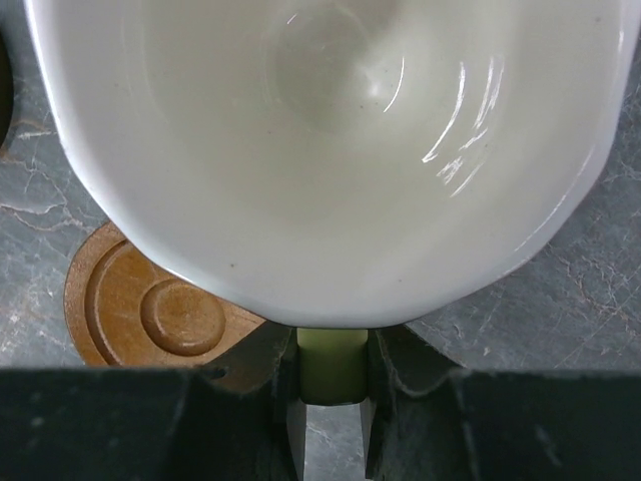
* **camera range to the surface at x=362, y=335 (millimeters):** 99
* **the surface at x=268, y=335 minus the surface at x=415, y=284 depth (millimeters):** 22
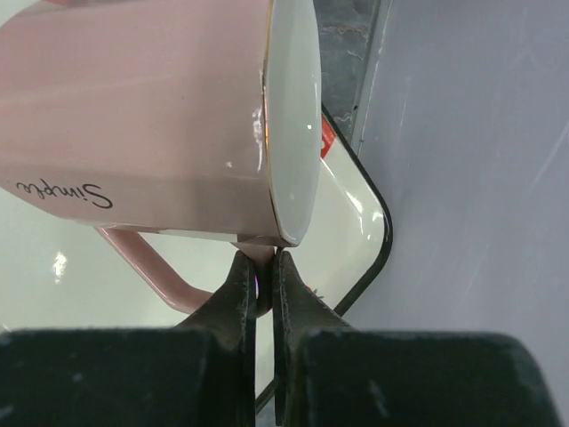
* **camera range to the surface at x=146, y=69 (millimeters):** 88
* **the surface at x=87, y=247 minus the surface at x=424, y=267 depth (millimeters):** -61
